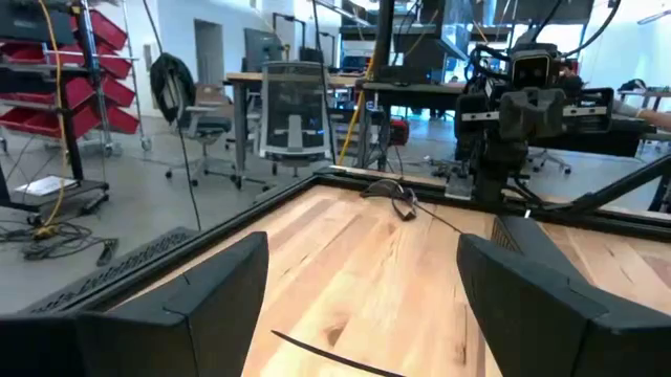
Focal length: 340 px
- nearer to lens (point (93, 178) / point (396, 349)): Point (396, 349)
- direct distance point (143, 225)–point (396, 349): 2.19 m
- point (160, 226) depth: 2.09 m
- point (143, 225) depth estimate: 2.10 m
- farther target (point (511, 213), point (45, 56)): Point (45, 56)
